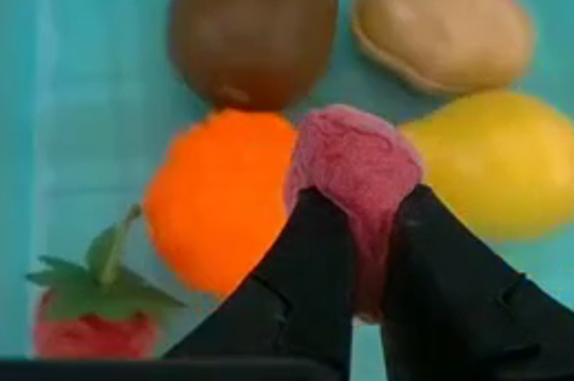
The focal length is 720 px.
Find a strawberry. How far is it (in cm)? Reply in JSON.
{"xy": [96, 317], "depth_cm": 18.0}
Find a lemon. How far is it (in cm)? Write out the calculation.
Location: (499, 162)
Opposite edges: (476, 93), (543, 233)
Size in pixels = sqrt((543 - 476)^2 + (233 - 93)^2) = 155 px
Real size ≈ 4.4 cm
Depth = focal length * real size / size in pixels = 720 * 4.4 / 155 = 20.4 cm
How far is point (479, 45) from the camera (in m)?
0.222
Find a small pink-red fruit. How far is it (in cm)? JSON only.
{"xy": [353, 158], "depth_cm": 10.6}
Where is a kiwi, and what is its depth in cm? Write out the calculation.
Location: (251, 7)
Opposite edges: (169, 11), (337, 11)
Size in pixels = 337 - 169 = 168 px
Real size ≈ 4.9 cm
Depth = focal length * real size / size in pixels = 720 * 4.9 / 168 = 21.0 cm
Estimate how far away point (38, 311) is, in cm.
18.5
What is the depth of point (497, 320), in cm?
6.5
